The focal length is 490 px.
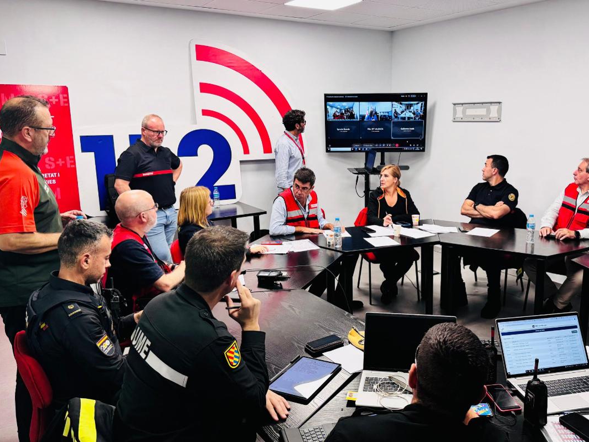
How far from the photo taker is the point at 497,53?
5.63 m

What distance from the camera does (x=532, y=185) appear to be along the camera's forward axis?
5425mm

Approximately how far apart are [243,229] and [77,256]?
12.9ft

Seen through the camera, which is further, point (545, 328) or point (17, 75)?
point (17, 75)

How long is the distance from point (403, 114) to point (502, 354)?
4.80 metres

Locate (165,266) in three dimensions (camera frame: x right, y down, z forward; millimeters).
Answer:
(-831, 295, 3156)

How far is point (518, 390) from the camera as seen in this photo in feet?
6.15

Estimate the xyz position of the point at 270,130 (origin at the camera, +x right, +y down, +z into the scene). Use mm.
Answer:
(-295, -1134, 6123)

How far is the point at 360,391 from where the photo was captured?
1873mm

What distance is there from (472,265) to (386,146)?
2.24 meters

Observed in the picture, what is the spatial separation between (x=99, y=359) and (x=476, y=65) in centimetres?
552

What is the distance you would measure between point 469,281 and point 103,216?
4.00 metres

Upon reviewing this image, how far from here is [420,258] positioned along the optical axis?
5.37 meters

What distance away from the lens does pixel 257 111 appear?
5.99 m

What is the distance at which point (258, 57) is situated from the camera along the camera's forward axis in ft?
19.5

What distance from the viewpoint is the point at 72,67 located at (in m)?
4.89

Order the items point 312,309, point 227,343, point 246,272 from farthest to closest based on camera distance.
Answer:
point 246,272, point 312,309, point 227,343

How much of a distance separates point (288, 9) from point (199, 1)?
1001 mm

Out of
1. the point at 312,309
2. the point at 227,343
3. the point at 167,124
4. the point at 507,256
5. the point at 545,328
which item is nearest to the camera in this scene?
the point at 227,343

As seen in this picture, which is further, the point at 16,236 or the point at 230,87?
the point at 230,87

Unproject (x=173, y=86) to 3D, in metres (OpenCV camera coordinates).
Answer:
(-1.35, -1.50, 5.46)

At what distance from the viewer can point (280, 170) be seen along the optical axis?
5848 millimetres

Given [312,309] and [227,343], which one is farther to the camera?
[312,309]
